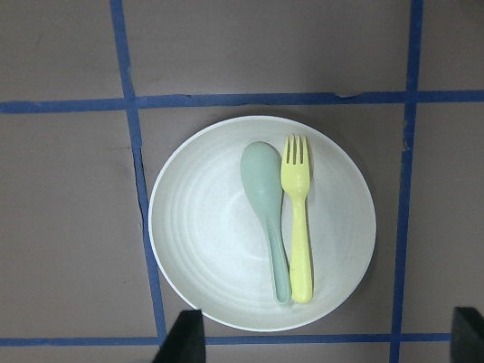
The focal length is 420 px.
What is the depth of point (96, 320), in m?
0.431
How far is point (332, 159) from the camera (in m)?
0.367
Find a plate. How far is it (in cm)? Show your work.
Location: (208, 239)
Edge pixels: (148, 223), (374, 223)
Apparent size = 374 - 148 = 226 px
Physical size ≈ 20.1 cm
Depth = focal length * physical size / apparent size = 420 * 20.1 / 226 = 37.4 cm
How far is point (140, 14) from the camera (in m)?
0.337
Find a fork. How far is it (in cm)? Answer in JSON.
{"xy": [296, 158], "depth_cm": 35.8}
